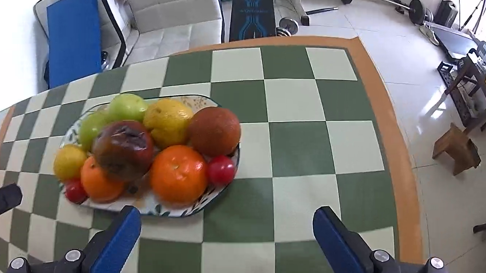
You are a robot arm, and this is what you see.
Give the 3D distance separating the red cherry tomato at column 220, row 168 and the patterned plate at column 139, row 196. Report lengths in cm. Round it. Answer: 11
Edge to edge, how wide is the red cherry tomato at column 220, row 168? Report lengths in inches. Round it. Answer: 1
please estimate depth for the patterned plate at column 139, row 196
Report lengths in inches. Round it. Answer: 10
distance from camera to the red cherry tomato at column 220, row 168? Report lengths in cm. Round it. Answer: 22
